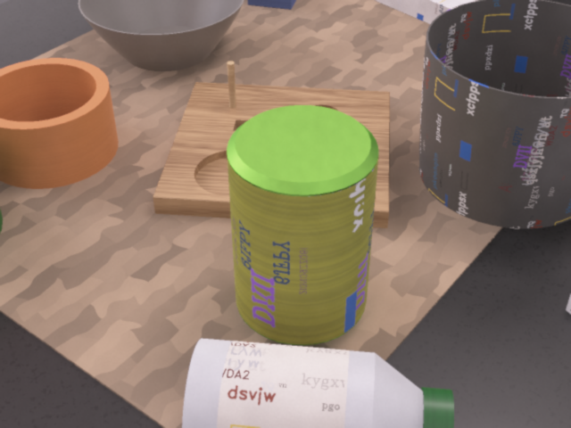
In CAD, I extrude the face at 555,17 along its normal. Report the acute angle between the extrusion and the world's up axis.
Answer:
89°
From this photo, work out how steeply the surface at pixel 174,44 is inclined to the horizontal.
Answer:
61°
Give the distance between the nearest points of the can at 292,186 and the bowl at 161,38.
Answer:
8.4 in
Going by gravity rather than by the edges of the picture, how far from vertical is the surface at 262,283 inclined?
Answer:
0°
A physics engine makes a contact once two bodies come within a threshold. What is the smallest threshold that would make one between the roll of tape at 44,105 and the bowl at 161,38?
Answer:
1.9 in
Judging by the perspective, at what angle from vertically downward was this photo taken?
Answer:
51°
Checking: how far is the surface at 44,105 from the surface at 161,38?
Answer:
4.0 in
